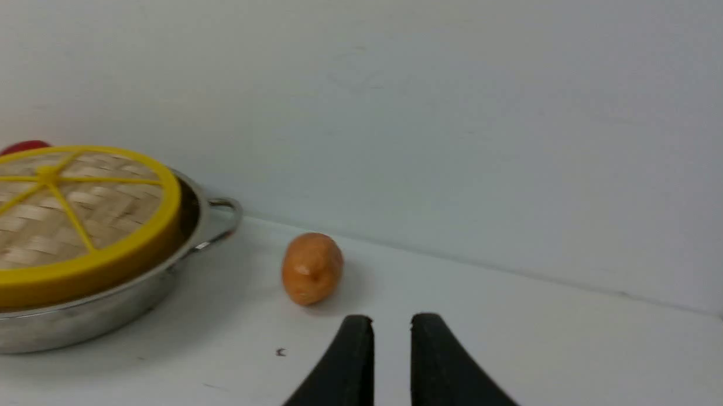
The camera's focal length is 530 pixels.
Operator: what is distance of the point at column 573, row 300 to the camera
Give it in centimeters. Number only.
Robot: 56.8
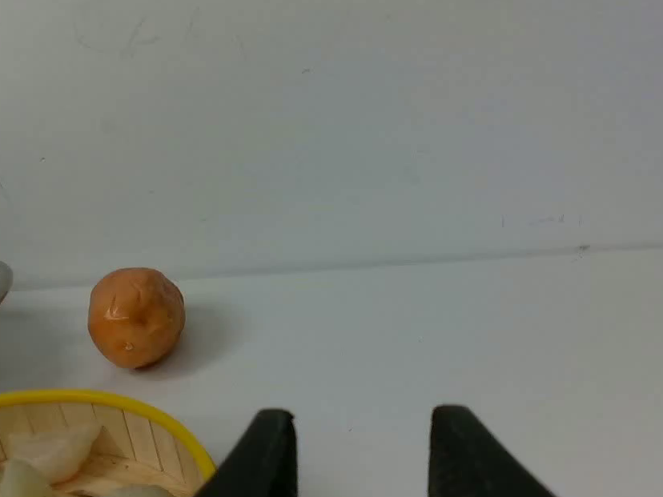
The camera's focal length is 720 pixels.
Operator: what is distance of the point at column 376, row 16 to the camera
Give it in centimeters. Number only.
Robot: 50.3
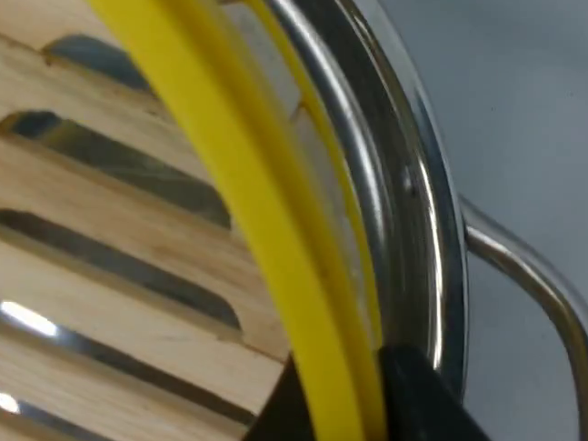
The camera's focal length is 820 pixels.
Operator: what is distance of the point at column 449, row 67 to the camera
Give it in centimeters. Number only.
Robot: 27.7
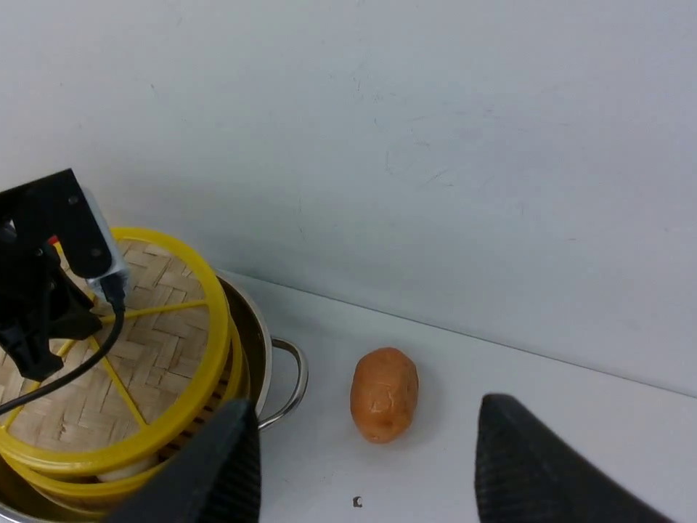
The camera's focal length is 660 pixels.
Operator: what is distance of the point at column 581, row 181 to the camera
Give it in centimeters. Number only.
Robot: 50.2
